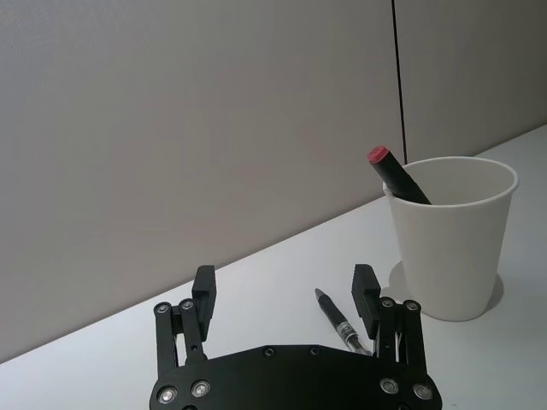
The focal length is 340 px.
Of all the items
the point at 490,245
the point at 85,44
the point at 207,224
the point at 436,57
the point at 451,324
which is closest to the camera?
the point at 490,245

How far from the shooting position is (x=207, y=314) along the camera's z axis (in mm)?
158

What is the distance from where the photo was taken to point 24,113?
298 millimetres

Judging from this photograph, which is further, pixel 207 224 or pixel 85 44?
pixel 207 224

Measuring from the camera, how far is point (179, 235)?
391 mm

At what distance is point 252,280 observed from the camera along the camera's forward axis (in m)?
0.382

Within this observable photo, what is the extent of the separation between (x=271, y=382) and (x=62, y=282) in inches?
13.03

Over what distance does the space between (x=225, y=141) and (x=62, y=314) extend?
0.862 ft

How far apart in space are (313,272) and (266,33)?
0.262 meters

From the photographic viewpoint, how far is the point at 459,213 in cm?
21.2

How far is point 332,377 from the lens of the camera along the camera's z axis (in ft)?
0.371

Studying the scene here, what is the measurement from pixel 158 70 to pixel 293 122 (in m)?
0.159

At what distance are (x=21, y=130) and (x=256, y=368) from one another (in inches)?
12.33

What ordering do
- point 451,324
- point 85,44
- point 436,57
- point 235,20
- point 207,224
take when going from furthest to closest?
point 436,57 → point 207,224 → point 235,20 → point 85,44 → point 451,324

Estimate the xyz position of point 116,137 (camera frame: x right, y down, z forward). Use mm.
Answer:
(-155, -70, 333)

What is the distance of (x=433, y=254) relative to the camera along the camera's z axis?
0.238 meters

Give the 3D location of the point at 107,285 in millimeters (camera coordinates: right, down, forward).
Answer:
(-186, 89, 377)

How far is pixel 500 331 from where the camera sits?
0.250 metres

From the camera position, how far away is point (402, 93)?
45.0 centimetres

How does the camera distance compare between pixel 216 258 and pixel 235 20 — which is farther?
pixel 216 258

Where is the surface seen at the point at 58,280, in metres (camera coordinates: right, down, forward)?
(-0.228, 0.078, 0.354)

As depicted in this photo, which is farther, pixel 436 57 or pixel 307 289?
pixel 436 57

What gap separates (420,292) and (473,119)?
370 mm
